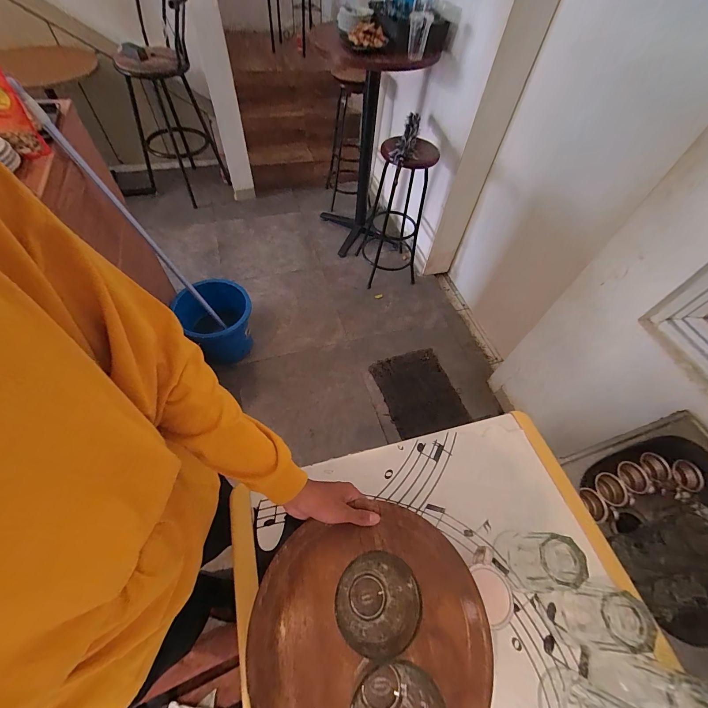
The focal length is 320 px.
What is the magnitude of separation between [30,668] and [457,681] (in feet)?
1.383

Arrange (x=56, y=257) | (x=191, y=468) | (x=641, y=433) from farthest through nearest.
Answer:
1. (x=641, y=433)
2. (x=191, y=468)
3. (x=56, y=257)

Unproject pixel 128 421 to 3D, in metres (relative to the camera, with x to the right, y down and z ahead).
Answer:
(-0.202, 0.061, 0.289)

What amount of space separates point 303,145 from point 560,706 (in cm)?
287.1

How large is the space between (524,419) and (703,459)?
54.3cm

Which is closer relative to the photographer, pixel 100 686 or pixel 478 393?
pixel 100 686

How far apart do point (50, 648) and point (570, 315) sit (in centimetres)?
138.5

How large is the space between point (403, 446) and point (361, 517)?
21.1 cm

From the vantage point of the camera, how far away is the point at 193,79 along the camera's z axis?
80.14 inches

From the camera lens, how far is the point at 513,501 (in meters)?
0.589

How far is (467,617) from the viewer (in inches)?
16.55

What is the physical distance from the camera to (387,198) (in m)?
2.306

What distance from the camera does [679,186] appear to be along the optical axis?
0.767 metres

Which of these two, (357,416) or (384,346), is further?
(384,346)

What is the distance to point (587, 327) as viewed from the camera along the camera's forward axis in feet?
3.585

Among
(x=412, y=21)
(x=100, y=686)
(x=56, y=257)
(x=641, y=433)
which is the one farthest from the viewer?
(x=412, y=21)

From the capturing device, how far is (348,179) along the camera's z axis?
248.2cm

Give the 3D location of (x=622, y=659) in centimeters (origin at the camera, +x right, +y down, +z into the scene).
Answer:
(37.0, 42.1, 44.6)

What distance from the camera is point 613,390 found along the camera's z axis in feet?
3.479

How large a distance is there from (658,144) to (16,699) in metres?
1.795

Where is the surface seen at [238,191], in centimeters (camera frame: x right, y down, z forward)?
(-86.1, -121.4, 241.0)

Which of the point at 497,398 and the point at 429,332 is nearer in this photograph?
the point at 497,398

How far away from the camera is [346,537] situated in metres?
0.471
